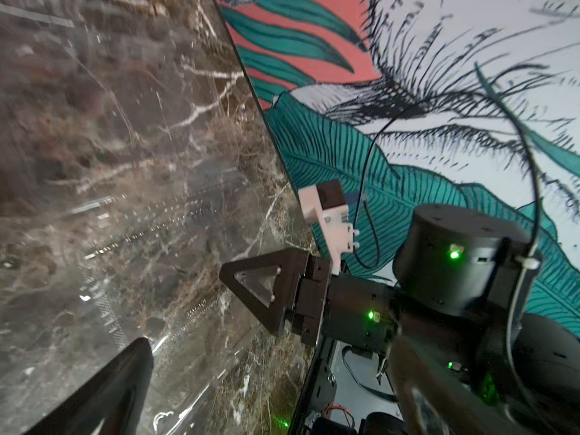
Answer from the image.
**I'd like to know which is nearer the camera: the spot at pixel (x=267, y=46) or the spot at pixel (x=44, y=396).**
the spot at pixel (x=44, y=396)

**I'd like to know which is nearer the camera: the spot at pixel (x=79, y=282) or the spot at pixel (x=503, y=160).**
the spot at pixel (x=79, y=282)

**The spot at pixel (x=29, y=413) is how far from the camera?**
approximately 136mm

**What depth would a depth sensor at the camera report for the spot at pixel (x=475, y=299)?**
approximately 156mm

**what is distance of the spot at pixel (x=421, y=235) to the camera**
approximately 161mm

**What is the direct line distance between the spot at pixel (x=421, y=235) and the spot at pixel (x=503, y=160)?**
approximately 314mm

